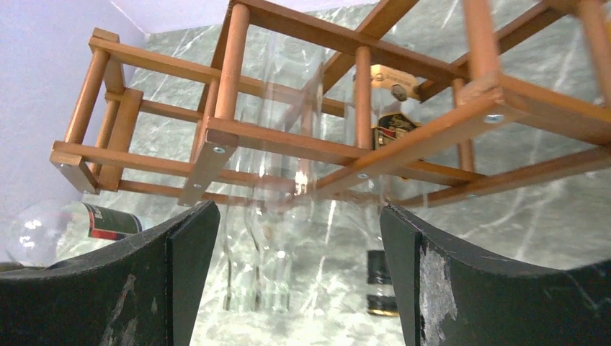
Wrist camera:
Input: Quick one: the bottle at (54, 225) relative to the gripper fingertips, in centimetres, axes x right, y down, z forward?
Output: (-30.3, 4.6, 22.3)
